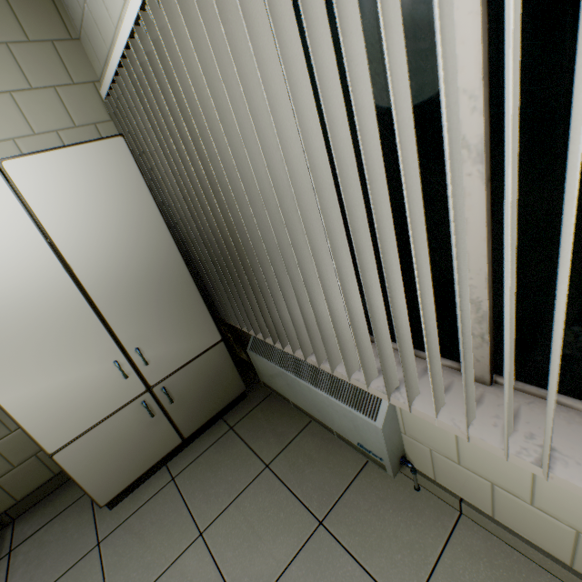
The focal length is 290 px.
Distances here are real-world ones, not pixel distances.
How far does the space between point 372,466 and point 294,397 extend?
62 centimetres

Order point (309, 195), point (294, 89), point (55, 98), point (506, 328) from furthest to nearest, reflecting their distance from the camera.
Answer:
point (55, 98) → point (309, 195) → point (294, 89) → point (506, 328)

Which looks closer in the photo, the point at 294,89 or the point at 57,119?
the point at 294,89

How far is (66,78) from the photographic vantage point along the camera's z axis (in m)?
2.00

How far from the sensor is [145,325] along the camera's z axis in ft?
6.26

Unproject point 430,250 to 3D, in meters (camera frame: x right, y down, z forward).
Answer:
(0.51, -0.15, 1.07)

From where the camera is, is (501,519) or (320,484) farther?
(320,484)

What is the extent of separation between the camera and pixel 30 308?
1.54m

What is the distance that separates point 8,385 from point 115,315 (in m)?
0.59

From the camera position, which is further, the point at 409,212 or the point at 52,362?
the point at 52,362

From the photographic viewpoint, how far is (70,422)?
5.65 ft

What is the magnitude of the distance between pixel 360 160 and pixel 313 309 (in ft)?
2.03

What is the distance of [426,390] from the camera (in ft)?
3.90

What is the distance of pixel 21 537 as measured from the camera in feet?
6.57

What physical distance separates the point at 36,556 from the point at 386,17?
3.15m

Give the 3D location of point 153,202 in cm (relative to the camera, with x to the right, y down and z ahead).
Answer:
(-87, -56, 183)

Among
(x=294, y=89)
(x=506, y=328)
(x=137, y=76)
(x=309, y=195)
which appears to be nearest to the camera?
(x=506, y=328)

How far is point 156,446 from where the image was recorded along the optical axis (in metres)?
2.07

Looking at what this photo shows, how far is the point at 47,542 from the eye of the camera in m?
1.91

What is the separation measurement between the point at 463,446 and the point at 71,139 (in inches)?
117

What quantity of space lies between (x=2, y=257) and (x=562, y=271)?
214cm

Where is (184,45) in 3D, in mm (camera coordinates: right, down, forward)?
(-394, -904, 1073)

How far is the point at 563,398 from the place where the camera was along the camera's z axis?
0.96m
